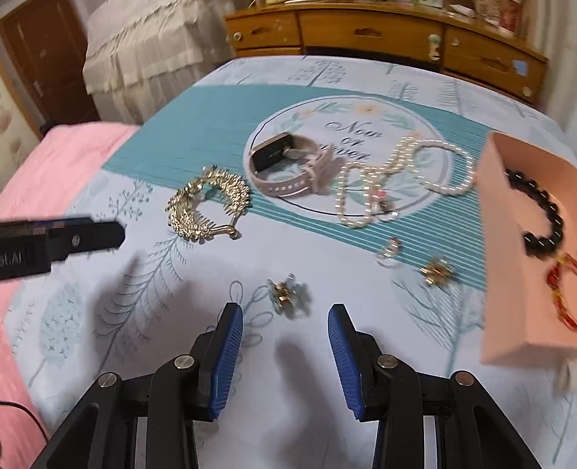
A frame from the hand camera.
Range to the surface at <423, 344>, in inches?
That's 5.2 in.

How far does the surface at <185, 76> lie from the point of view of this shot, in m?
1.047 m from the camera.

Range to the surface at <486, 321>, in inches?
Approximately 4.9 in.

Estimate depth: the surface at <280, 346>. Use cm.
Estimated at 14.6 cm.

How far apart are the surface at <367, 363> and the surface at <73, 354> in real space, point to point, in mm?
Just about 236 mm.

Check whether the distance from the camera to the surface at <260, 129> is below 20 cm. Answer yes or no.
No

